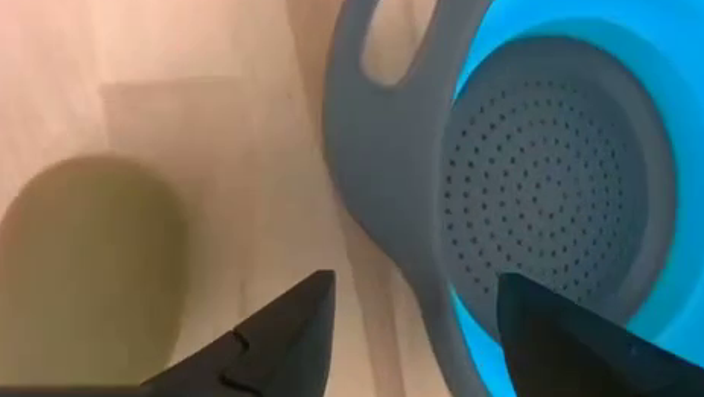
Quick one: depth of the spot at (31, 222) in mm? About 163 mm.
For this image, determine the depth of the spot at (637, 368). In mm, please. I'd estimate 62 mm.
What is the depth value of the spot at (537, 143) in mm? Maybe 207 mm.
